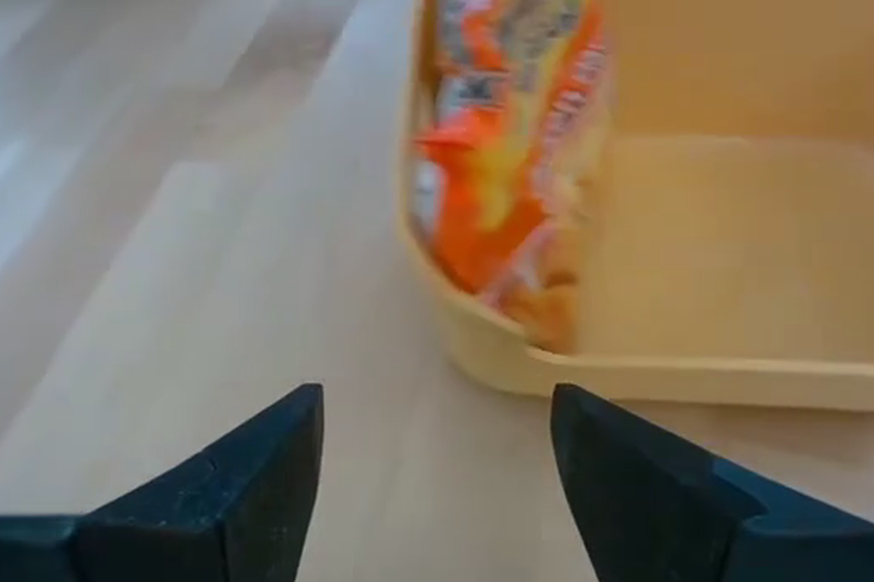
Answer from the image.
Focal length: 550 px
(1) Pulling the yellow bin seen at x=748, y=297 to centre it in the picture: is the trailing edge its left or right side?
(1) left
(2) right
Solution: 2
(2) Which image half, right or left, should the arm drop a lid in so it is on the other side from the part of the yellow bin seen at x=748, y=297?
(1) left
(2) right
Solution: 1
